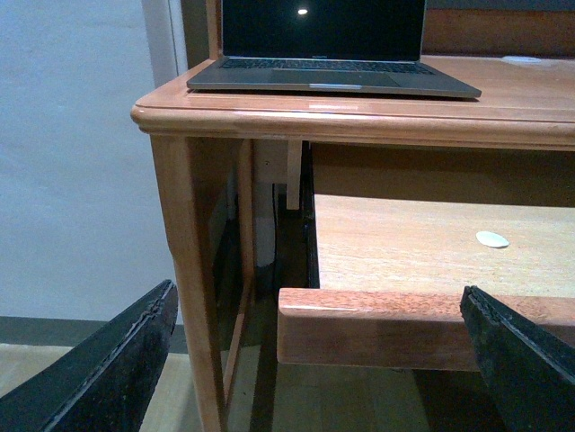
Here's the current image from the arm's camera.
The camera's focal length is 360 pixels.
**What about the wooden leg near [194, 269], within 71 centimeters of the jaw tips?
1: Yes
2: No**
1

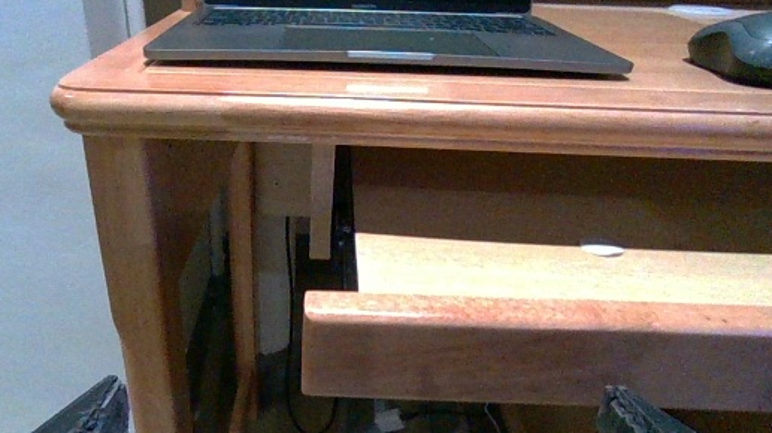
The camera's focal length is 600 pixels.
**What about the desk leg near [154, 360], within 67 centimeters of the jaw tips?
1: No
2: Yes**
2

